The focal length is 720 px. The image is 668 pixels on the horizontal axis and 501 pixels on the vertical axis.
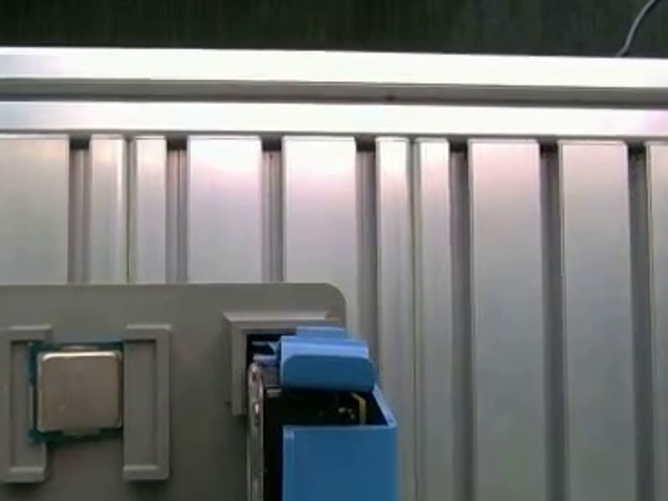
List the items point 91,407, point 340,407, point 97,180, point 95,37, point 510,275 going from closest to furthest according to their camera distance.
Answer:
point 340,407, point 91,407, point 97,180, point 510,275, point 95,37

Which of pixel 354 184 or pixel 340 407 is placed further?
pixel 354 184

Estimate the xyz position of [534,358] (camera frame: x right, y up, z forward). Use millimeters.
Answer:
(84, -46, 310)

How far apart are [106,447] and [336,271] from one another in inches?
4.58

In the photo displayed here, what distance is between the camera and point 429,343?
303 mm

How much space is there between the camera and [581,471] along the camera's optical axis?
30.9 centimetres

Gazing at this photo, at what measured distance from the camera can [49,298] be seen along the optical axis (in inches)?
10.73

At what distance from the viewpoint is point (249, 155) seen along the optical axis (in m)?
0.30

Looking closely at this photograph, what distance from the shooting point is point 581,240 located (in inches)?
12.58

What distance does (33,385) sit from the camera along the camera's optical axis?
0.850ft

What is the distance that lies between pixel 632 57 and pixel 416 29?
1.201 ft

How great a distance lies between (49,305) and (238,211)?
0.08 metres

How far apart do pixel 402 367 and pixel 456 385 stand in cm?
2.5

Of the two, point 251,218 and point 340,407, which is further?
point 251,218

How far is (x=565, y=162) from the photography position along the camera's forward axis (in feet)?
1.05

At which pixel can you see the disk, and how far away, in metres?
(334, 478), 0.122 metres

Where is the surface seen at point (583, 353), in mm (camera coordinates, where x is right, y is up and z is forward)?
(106, -44, 314)

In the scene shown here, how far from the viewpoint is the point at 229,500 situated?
0.28m

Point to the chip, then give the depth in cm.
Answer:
(77, 389), 26.2 cm
